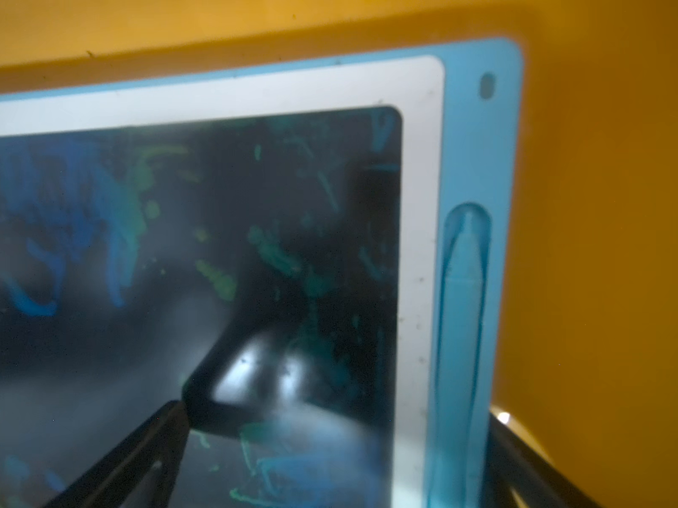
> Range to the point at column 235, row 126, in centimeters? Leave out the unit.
7.6
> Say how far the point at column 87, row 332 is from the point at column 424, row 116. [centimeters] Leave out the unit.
12.7
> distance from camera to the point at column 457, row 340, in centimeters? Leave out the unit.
7.8
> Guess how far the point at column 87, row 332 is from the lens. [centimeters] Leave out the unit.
9.8
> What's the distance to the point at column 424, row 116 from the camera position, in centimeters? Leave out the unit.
7.0
